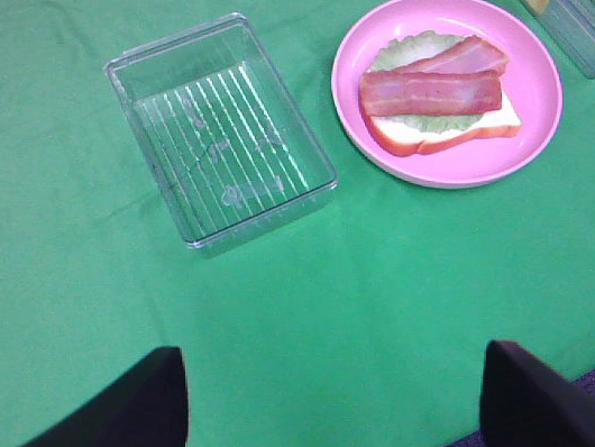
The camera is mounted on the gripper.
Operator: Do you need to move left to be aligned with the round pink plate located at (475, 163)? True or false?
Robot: False
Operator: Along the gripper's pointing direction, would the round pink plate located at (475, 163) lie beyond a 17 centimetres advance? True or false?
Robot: True
